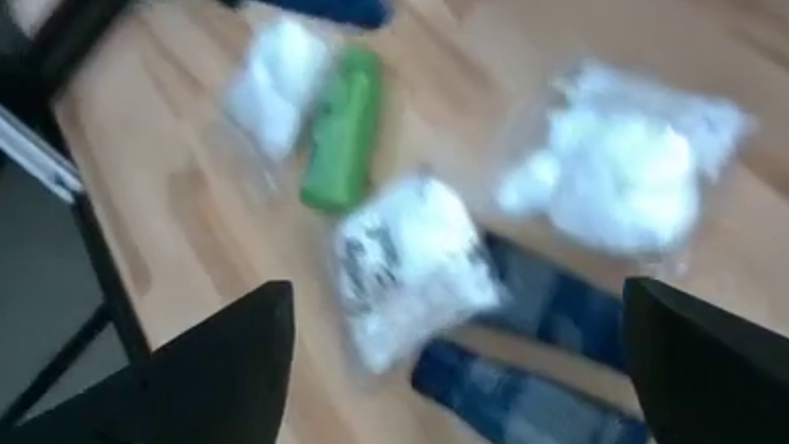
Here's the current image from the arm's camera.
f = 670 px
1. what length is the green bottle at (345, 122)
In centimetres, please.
9.7 centimetres.
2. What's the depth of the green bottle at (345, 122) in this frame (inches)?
14.5 inches.
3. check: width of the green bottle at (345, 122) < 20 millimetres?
No.
